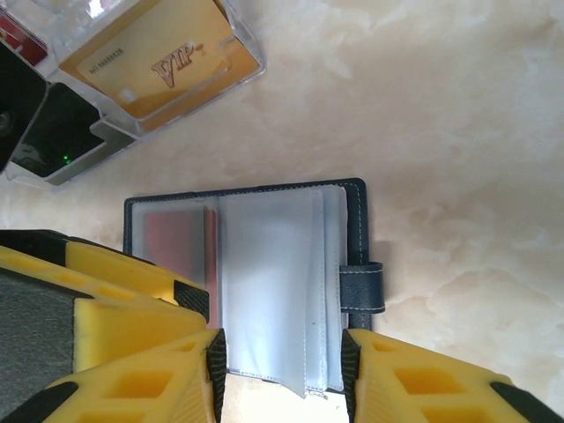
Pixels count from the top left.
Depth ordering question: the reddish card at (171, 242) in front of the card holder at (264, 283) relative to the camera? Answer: nope
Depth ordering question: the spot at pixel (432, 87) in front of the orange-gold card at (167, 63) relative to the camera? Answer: yep
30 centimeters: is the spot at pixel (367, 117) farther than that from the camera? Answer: nope
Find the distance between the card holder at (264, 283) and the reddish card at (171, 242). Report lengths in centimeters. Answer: 6.5 centimeters
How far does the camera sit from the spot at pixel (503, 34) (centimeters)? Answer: 14.9 centimeters
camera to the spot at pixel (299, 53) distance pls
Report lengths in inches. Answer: 7.4 inches
